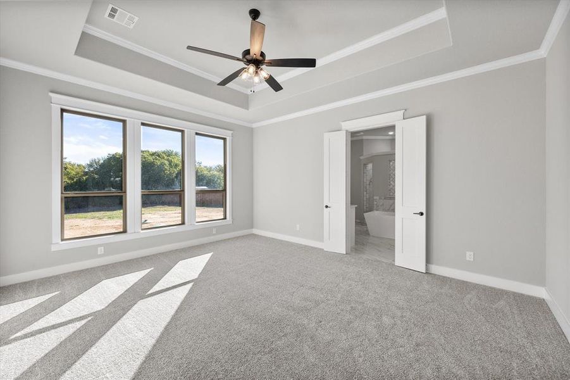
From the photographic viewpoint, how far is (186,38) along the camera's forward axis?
316 centimetres

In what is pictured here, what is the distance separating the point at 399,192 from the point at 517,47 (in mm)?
2105

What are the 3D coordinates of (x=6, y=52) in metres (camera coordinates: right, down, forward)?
(-3.28, -1.61, 2.84)

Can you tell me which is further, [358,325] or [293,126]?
[293,126]

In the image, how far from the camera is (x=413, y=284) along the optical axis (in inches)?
123

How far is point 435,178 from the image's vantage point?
352cm

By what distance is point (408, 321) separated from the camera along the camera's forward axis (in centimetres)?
229

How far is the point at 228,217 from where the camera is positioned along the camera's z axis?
573 cm

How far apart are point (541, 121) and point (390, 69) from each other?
181 cm

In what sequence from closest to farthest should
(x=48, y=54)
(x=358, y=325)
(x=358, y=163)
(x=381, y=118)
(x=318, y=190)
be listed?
1. (x=358, y=325)
2. (x=48, y=54)
3. (x=381, y=118)
4. (x=318, y=190)
5. (x=358, y=163)

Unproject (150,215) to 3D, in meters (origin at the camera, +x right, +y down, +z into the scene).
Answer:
(-2.52, 0.47, 4.52)

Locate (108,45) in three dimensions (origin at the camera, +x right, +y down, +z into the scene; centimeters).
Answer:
(-227, -185, 311)

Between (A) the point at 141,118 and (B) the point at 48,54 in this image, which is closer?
(B) the point at 48,54

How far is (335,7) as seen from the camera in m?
2.56

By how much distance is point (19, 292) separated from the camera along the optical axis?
2.87 m

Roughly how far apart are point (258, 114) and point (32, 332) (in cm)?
461

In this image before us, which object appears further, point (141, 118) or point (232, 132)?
point (232, 132)

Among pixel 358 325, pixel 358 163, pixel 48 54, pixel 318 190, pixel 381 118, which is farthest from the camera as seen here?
pixel 358 163

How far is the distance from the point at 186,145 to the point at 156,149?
1.87 feet

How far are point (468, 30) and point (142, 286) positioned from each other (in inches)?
182

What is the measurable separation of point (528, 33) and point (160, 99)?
5128 millimetres

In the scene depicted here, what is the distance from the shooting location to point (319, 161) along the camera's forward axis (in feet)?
16.2

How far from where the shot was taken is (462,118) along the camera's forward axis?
329 cm
